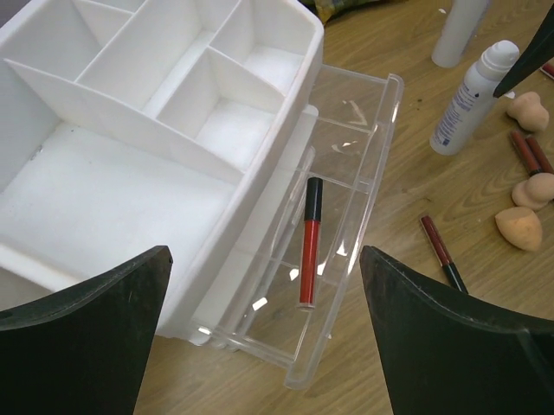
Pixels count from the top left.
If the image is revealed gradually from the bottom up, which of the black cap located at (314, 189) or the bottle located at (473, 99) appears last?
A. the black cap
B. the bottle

B

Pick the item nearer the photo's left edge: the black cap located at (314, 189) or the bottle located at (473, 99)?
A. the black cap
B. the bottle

A

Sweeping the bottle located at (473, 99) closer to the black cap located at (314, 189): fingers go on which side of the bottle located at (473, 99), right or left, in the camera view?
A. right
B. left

A

